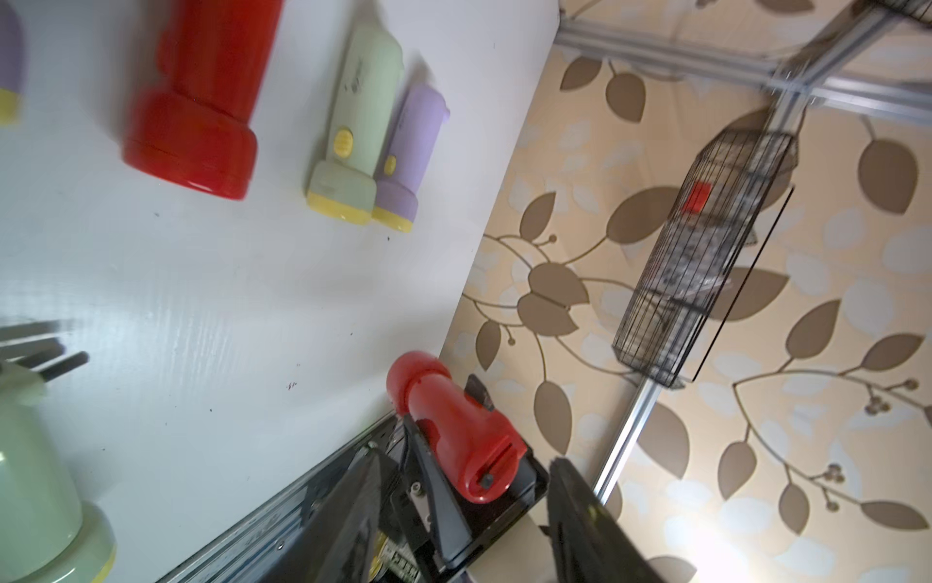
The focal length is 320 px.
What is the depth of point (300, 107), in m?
0.212
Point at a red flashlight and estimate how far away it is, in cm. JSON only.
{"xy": [415, 385], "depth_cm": 22.8}
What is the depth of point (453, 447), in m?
0.171
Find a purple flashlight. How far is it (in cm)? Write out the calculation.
Position in the image: (425, 112)
Endpoints: (386, 225), (432, 89)
Apparent size = sqrt((432 - 386)**2 + (225 - 89)**2) = 144 px
Physical size ~ 12.0 cm
Depth = focal length * physical size / apparent size = 320 * 12.0 / 144 = 26.7 cm
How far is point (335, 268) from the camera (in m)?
0.301
